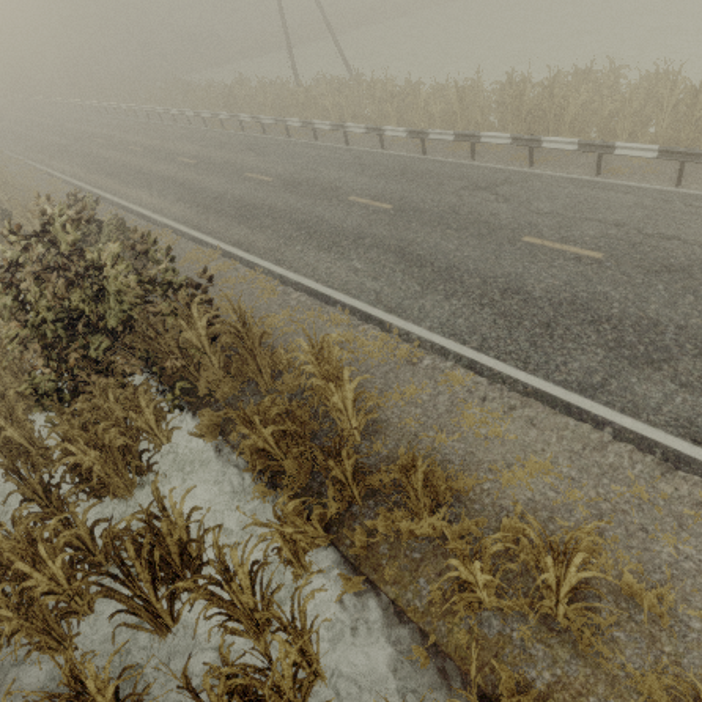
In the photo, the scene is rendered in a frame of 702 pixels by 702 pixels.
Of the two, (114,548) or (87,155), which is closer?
(114,548)

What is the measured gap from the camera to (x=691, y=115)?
12.5 m

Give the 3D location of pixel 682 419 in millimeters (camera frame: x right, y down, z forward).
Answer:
(4415, 914, 6565)

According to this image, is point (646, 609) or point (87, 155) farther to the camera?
point (87, 155)

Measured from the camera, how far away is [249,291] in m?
12.3

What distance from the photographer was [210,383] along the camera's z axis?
9.72 m

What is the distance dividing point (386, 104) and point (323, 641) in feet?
65.5

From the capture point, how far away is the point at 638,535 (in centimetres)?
569

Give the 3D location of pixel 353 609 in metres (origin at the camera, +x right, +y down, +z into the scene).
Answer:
(0.04, 3.16, 6.11)

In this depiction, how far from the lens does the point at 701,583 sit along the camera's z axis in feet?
16.9

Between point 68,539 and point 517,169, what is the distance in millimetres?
13709

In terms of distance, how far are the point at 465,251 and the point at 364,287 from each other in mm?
2374

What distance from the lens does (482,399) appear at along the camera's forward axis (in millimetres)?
7875

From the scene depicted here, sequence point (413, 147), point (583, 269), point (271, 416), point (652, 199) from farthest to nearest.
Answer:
point (413, 147), point (652, 199), point (583, 269), point (271, 416)

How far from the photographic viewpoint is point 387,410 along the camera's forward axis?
8138 mm

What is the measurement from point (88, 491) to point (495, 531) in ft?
20.3

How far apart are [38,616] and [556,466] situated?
660 centimetres

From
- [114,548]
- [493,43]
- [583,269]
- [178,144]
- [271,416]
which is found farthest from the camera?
[493,43]

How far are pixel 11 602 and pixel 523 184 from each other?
13.3 metres

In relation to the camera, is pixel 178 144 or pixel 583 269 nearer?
pixel 583 269

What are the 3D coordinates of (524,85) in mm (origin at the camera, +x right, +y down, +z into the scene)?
(5297, -8043, 15246)

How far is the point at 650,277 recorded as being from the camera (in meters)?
8.90

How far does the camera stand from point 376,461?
7362 millimetres
